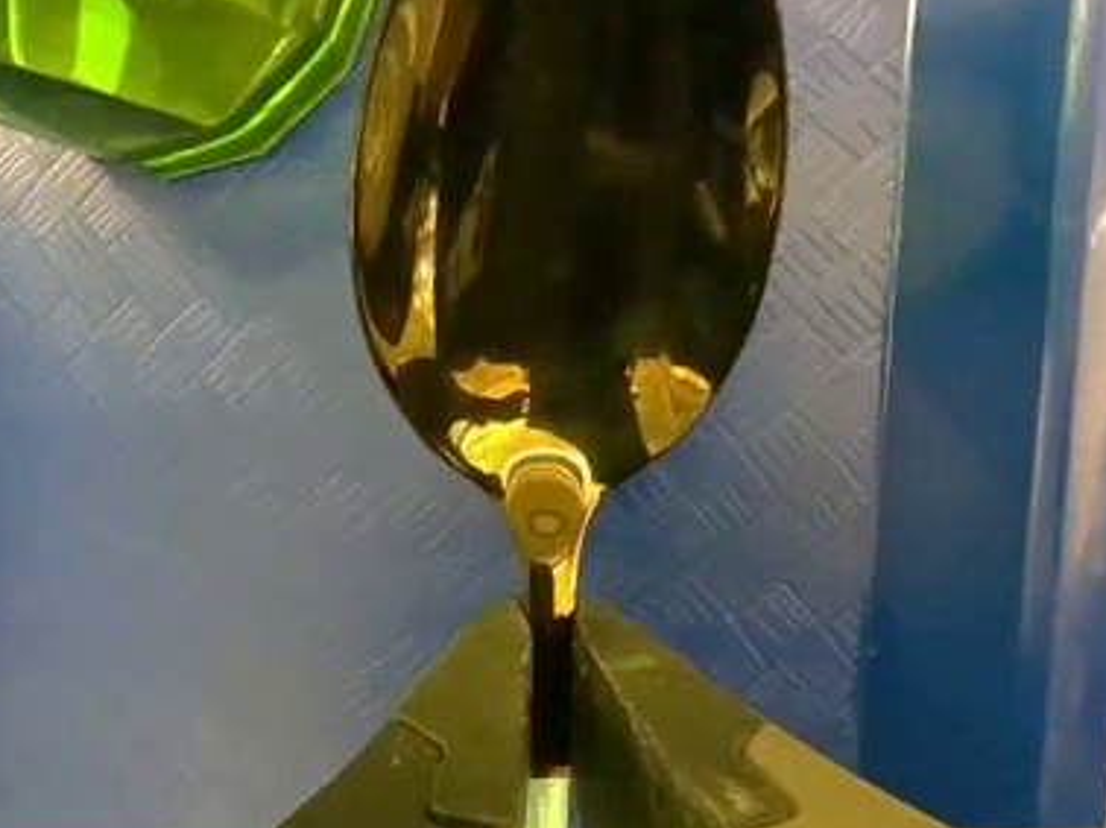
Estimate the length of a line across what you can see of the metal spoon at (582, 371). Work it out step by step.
True span ≈ 3.6 cm
Opposite edges: (381, 371), (727, 371)
Apparent span = 727 - 381 = 346 px
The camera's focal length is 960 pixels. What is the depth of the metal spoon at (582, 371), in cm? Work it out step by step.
Distance = focal length × true span / apparent span = 960 × 3.6 / 346 = 10.0 cm
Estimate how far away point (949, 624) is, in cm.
11.2
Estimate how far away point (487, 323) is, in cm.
9.9
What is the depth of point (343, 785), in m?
0.065
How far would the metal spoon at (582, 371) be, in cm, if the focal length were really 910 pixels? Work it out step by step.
Distance = focal length × true span / apparent span = 910 × 3.6 / 346 = 9.5 cm
